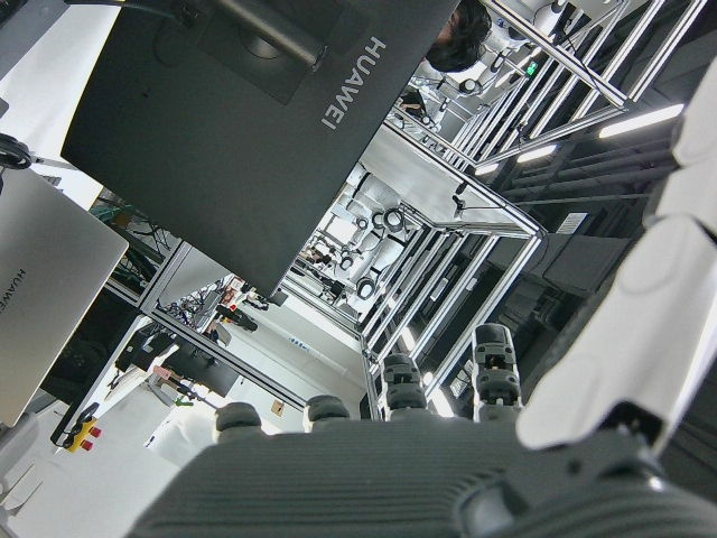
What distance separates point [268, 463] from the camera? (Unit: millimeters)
It's about 97 millimeters away.
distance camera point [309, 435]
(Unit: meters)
Depth: 0.103 meters.
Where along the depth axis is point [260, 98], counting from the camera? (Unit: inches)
Maybe 22.9 inches.
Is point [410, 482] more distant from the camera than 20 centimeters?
No.
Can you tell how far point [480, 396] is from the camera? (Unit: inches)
Somewhere near 8.3 inches.
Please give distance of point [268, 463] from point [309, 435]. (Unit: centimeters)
Estimated: 1.0 centimeters.
